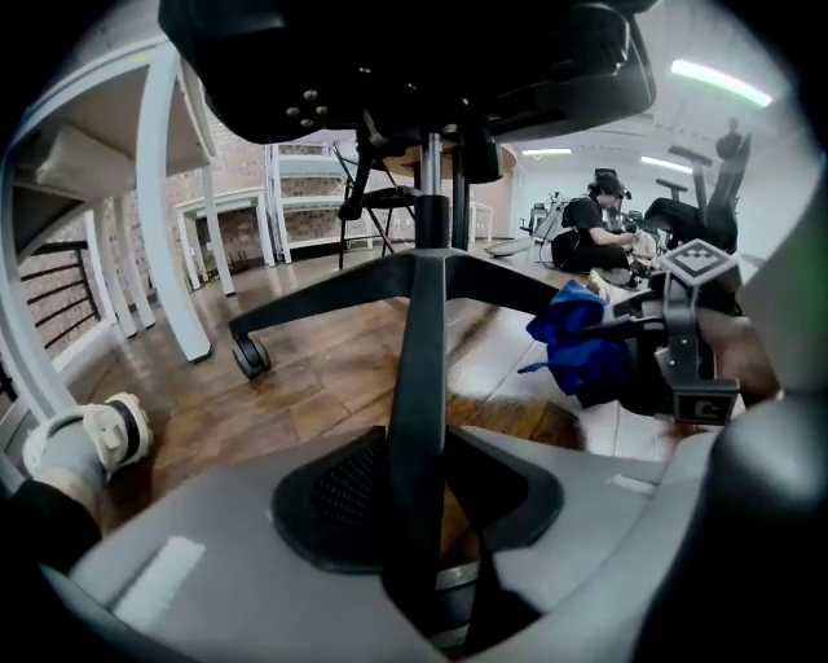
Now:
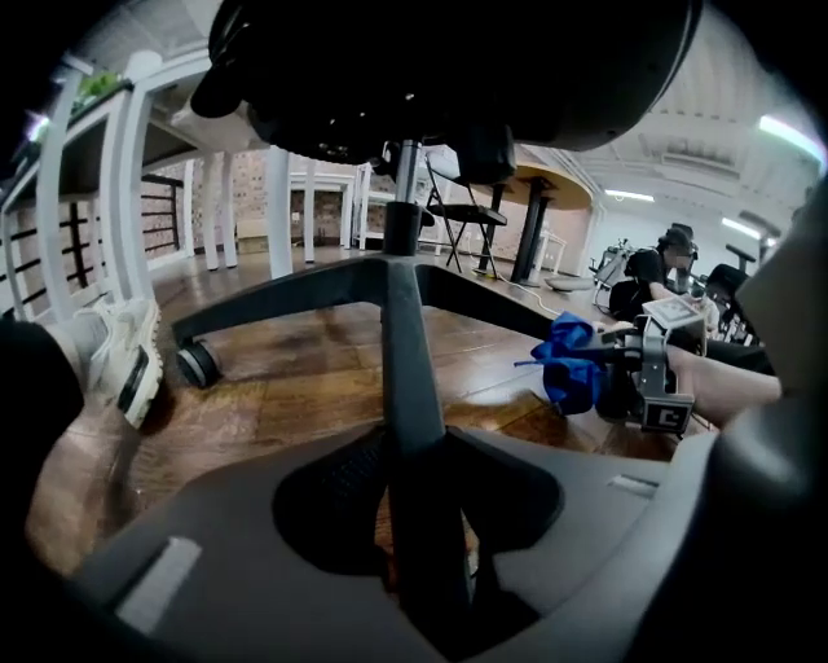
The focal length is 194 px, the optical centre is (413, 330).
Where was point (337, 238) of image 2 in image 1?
[260, 258]
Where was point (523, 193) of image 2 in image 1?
[444, 167]
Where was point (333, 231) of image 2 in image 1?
[254, 251]
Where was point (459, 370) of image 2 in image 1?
hidden
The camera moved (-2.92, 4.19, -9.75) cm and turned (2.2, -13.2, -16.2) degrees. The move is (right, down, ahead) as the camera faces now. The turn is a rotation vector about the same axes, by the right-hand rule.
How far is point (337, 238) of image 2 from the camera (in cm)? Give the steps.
In image 1: (260, 258)
Lens distortion: too large to triangulate
Depth ~ 230.9 cm
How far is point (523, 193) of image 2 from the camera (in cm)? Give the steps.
In image 1: (444, 167)
Lens distortion: too large to triangulate
Depth ~ 127.5 cm
